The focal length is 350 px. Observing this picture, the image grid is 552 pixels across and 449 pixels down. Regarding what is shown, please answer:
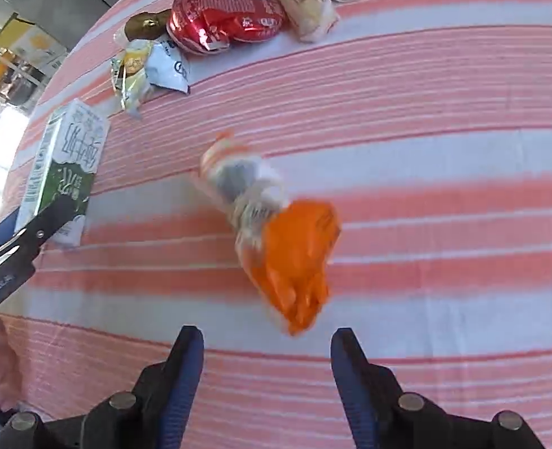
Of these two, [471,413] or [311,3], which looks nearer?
[471,413]

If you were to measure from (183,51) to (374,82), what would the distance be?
0.17 meters

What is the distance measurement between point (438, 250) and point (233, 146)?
0.348ft

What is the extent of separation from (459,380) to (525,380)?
0.103ft

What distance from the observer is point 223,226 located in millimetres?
194

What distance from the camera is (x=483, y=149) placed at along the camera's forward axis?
0.15m

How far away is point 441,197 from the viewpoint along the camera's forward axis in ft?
0.49

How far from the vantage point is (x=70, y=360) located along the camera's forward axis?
214mm

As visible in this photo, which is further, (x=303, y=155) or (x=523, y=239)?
(x=303, y=155)

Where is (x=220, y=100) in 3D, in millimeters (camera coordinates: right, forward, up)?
(-38, 231, 87)

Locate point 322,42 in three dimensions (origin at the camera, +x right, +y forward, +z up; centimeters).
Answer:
(3.2, 21.3, 12.4)

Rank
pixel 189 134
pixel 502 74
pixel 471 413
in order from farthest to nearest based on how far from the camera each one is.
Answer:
pixel 189 134, pixel 502 74, pixel 471 413

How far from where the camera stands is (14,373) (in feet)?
0.62

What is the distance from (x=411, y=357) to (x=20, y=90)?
2.32 meters

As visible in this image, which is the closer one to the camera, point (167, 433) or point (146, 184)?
point (167, 433)

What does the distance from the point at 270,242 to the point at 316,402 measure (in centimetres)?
7.7

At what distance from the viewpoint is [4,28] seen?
3.418ft

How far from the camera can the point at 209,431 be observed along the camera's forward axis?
15.6cm

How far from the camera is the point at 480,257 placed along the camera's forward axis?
0.14m

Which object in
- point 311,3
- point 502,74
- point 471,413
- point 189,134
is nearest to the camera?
point 471,413

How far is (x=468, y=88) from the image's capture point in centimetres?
16.1

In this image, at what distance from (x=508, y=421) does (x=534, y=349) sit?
0.242ft

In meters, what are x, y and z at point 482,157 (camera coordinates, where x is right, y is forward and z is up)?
(0.102, 0.148, 0.034)
